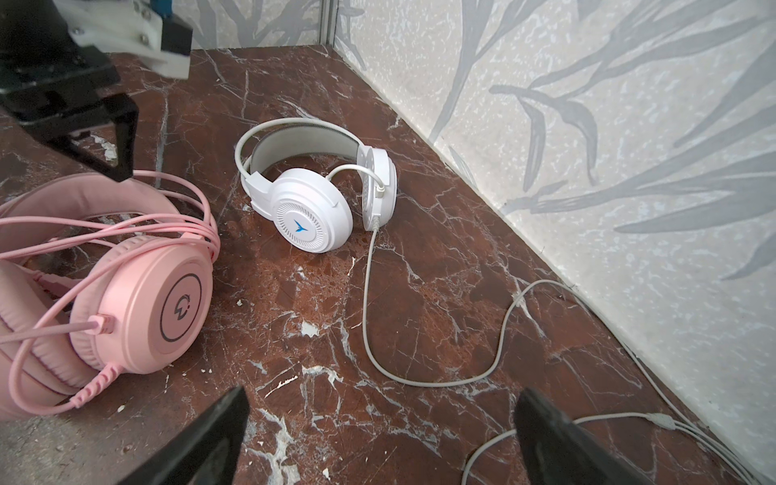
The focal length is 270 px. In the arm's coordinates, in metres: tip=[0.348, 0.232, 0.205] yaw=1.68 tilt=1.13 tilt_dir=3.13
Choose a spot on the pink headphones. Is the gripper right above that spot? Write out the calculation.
Pink headphones: pixel (141, 304)
Going straight down, the gripper lands at: (323, 441)
Error right in the picture ≈ -0.138 m
Error up in the picture ≈ 0.066 m
Picture right, in the arm's axes = (cos(yaw), sin(yaw)) = (cos(1.68), sin(1.68)) = (-0.109, 0.994)
Picture up, in the arm's axes = (-sin(yaw), cos(yaw)) = (-0.994, -0.109)
Move = error right · picture right + error up · picture up = -0.138 · (-0.109, 0.994) + 0.066 · (-0.994, -0.109) = (-0.051, -0.144) m
New position = tip + move = (0.348, 0.232) + (-0.051, -0.144) = (0.297, 0.088) m
Length of the move = √((-0.051)² + (-0.144)²) = 0.153 m
Lined up (within 0.02 m)? 0.153 ≥ 0.02, so no
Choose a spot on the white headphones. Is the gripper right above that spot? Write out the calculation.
White headphones: pixel (300, 201)
Going straight down, the gripper lands at: (323, 441)
Error right in the picture ≈ -0.052 m
Error up in the picture ≈ 0.182 m
Picture right, in the arm's axes = (cos(yaw), sin(yaw)) = (cos(1.68), sin(1.68)) = (-0.109, 0.994)
Picture up, in the arm's axes = (-sin(yaw), cos(yaw)) = (-0.994, -0.109)
Move = error right · picture right + error up · picture up = -0.052 · (-0.109, 0.994) + 0.182 · (-0.994, -0.109) = (-0.175, -0.072) m
New position = tip + move = (0.348, 0.232) + (-0.175, -0.072) = (0.173, 0.160) m
Length of the move = √((-0.175)² + (-0.072)²) = 0.189 m
Lined up (within 0.02 m)? 0.189 ≥ 0.02, so no
